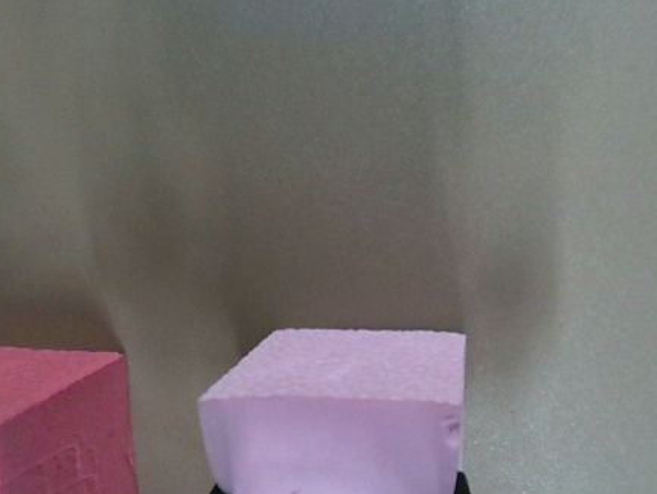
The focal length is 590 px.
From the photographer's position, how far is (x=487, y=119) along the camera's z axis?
173mm

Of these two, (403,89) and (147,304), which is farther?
(147,304)

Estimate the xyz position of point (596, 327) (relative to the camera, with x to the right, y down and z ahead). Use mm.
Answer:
(82, 24, 172)

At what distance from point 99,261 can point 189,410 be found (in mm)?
57

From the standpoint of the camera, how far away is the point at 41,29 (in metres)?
0.195

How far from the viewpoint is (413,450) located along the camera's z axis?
0.120 metres

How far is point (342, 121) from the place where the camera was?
181mm

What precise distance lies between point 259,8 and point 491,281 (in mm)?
106

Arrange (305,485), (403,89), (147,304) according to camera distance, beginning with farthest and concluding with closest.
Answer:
(147,304) > (403,89) > (305,485)

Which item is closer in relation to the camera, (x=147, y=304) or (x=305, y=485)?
(x=305, y=485)

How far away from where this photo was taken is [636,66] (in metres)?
0.164

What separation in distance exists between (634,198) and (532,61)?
0.050 m

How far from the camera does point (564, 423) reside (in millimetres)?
177

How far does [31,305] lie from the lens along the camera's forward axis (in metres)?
0.206

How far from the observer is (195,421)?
19.9 centimetres

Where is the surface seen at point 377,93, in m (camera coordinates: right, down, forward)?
(0.015, -0.045, 0.178)

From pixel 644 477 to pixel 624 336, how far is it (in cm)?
4.7

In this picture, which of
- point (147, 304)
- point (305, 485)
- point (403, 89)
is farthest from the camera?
point (147, 304)

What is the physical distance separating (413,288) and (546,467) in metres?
0.072

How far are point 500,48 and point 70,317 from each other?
0.529ft

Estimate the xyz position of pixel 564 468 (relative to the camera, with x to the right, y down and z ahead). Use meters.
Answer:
(0.076, 0.071, 0.178)

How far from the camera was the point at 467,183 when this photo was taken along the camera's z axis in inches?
6.93

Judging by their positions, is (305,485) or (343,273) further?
(343,273)
